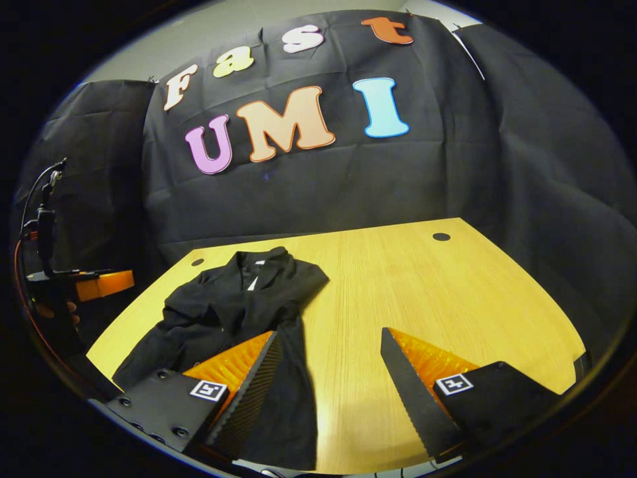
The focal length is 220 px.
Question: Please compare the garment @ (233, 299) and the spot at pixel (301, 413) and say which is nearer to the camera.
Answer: The spot at pixel (301, 413) is the nearer one.

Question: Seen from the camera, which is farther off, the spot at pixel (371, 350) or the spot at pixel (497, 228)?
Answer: the spot at pixel (497, 228)

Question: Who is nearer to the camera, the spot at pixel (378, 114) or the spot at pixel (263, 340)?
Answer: The nearer one is the spot at pixel (263, 340).

